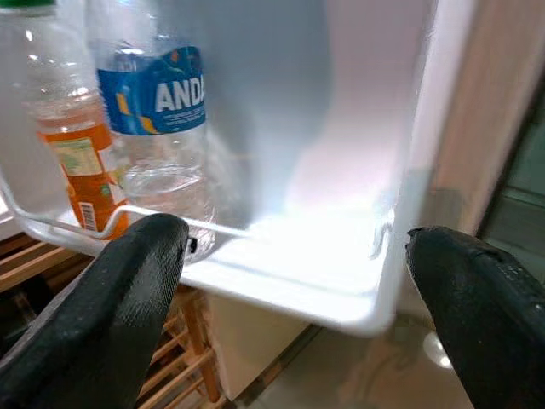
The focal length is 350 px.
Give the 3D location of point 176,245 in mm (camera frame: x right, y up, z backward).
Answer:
(-25, -12, -91)

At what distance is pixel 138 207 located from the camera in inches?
10.37

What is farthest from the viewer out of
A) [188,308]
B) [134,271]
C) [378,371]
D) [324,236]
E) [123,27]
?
[378,371]

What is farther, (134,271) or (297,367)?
(297,367)

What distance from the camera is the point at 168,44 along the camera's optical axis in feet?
0.686

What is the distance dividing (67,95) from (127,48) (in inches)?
2.22

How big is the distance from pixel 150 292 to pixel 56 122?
20.2 centimetres

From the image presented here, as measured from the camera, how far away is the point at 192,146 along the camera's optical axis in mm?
249

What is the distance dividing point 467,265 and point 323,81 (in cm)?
20.3

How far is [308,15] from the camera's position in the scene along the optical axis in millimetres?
229

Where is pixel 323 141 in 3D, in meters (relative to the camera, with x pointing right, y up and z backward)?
(0.040, 0.047, -0.273)

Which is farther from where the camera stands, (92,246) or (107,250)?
(92,246)

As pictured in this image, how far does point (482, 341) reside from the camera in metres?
0.072

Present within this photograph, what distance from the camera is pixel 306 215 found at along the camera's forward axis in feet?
0.976

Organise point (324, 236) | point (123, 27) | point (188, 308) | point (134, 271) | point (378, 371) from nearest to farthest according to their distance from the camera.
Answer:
point (134, 271)
point (123, 27)
point (324, 236)
point (188, 308)
point (378, 371)

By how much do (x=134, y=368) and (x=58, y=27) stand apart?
23.2 cm

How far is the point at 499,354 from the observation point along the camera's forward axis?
0.067 meters

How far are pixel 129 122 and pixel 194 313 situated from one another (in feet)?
1.464

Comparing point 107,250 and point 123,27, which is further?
point 123,27

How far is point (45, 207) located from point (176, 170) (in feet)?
0.515

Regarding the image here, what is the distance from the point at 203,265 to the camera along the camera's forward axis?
0.273 m

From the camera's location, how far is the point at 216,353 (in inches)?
25.31

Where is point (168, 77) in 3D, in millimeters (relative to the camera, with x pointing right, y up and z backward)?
(-65, 76, -212)
